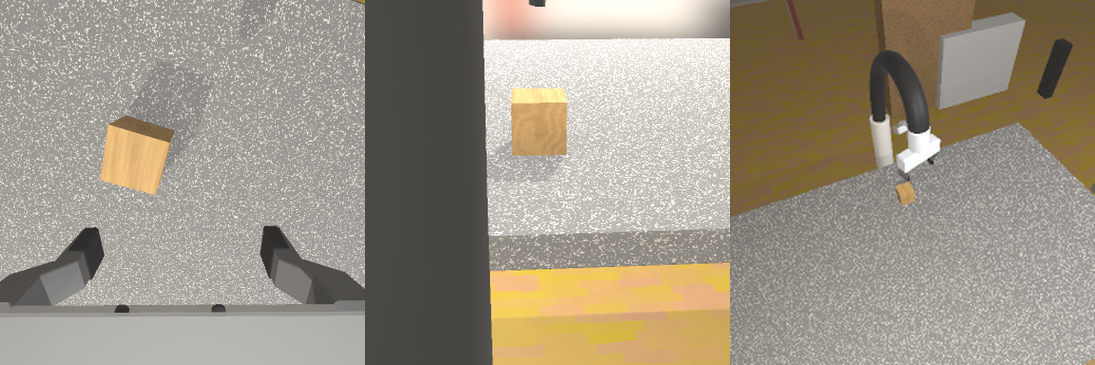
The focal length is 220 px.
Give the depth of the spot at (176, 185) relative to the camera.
0.272m
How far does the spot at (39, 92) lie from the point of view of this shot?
0.235m
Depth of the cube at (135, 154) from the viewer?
0.201m
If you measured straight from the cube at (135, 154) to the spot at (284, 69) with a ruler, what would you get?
0.166m
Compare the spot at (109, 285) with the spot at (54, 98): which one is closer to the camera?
the spot at (54, 98)
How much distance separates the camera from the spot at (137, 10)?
0.202m
